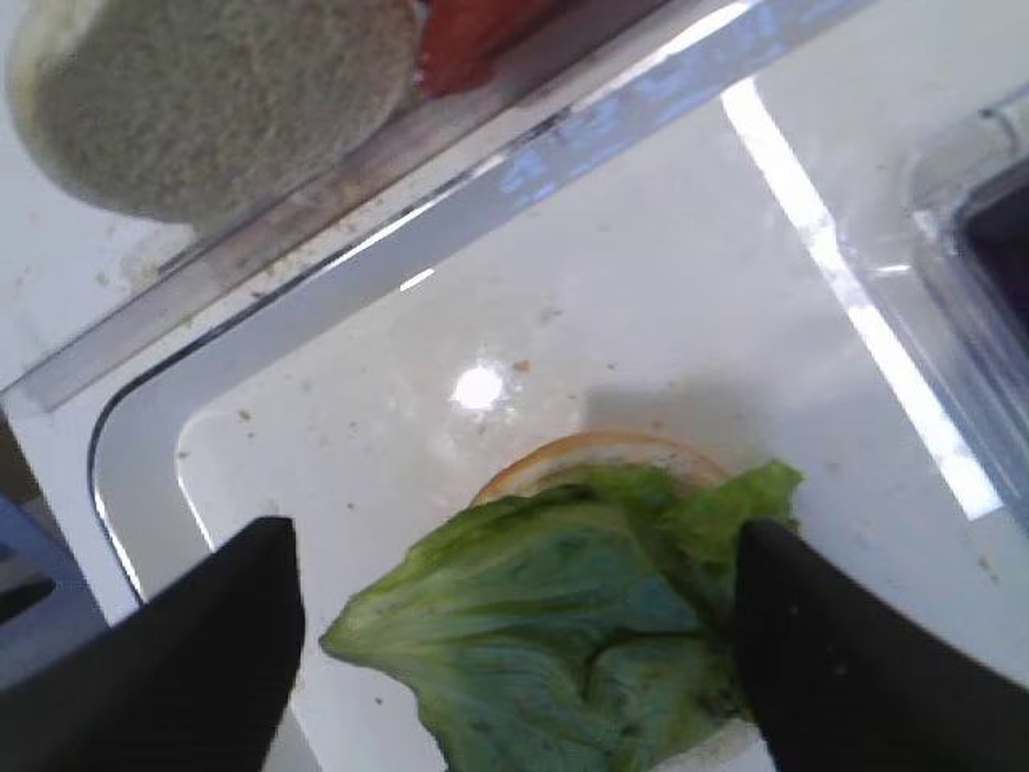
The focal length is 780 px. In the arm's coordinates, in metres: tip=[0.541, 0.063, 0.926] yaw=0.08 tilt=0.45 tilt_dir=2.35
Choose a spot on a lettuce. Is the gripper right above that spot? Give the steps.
Lettuce: pixel (552, 626)
Going straight down, the gripper lands at: (589, 503)
Offset right in the picture ≈ -0.006 m
Offset up in the picture ≈ -0.025 m
Picture right, in the arm's axes = (cos(yaw), sin(yaw)) = (cos(0.08), sin(0.08)) = (0.997, 0.080)
Picture up, in the arm's axes = (-sin(yaw), cos(yaw)) = (-0.080, 0.997)
Move = offset right × picture right + offset up × picture up = -0.006 × (0.997, 0.080) + (-0.025) × (-0.080, 0.997) = (-0.004, -0.025) m
Target = tip + move = (0.541, 0.063) + (-0.004, -0.025) = (0.537, 0.038) m
Distance to move = √((-0.004)² + (-0.025)²) = 0.025 m
Lined up (within 0.02 m)? 0.025 ≥ 0.02, so no
